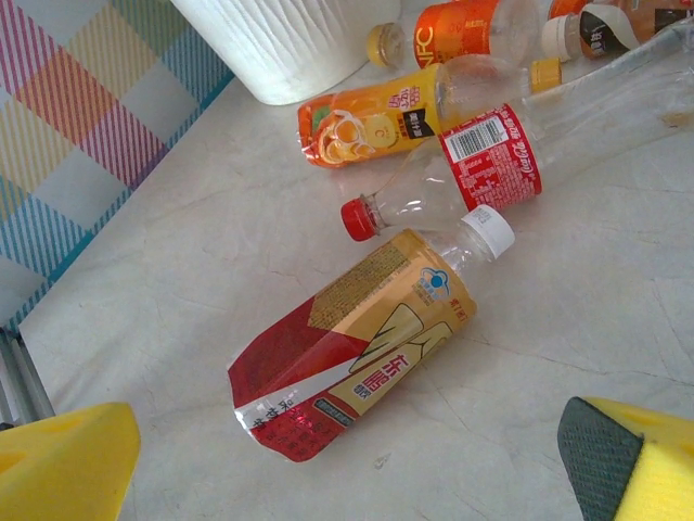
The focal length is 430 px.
Q: Cropping slivers off the image's upper edge, which object is lost sooner, the squashed orange-yellow bottle near <372, 122> or the red cap near <358, 219>?
A: the squashed orange-yellow bottle
Q: To place a cup beside the white cap near <483, 219> on the side away from the squashed orange-yellow bottle near <372, 122>, should it go right or left of the white cap near <483, 219> in the image?
A: right
Q: Which direction, left or right, would the white cap near <483, 219> need to go to end up on the other side of the squashed orange-yellow bottle near <372, 122> as seen by the camera?
A: left
Q: Picture a shutter sliding down over the image from the top. Which gets covered first: the squashed orange-yellow bottle near <372, 122> or the red cap near <358, 219>?
A: the squashed orange-yellow bottle
